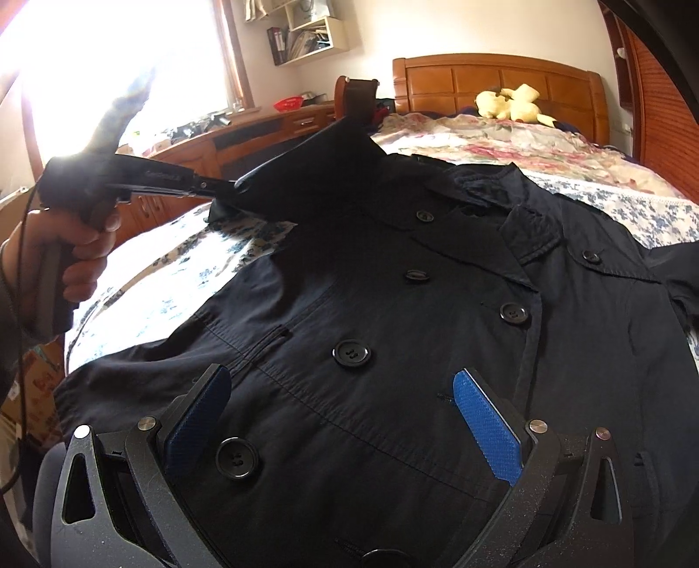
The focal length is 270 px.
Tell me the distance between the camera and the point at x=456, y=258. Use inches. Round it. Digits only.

10

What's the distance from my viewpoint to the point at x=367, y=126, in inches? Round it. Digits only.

50

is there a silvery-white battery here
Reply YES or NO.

NO

